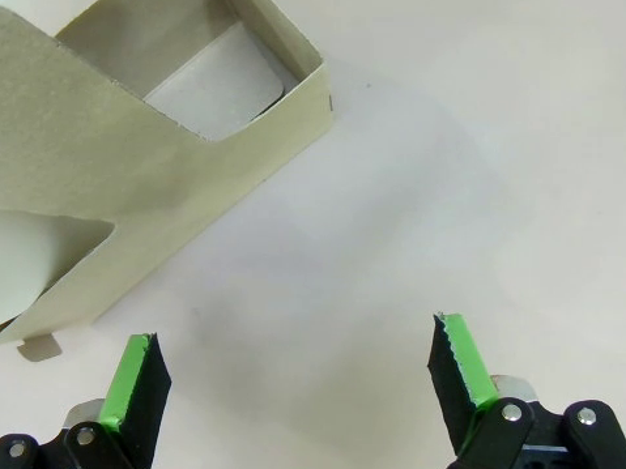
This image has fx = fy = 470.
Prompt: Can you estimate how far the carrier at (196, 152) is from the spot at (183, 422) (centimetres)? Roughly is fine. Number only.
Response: 16

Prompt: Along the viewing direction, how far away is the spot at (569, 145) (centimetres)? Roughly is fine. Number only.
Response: 23

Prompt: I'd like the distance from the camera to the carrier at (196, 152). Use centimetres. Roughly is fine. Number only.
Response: 16

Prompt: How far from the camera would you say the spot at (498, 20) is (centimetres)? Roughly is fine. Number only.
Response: 24

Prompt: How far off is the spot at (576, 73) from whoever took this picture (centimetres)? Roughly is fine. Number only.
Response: 23

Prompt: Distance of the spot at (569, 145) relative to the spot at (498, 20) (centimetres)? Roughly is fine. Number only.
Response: 8

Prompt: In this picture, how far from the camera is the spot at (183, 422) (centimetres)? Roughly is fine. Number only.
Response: 24

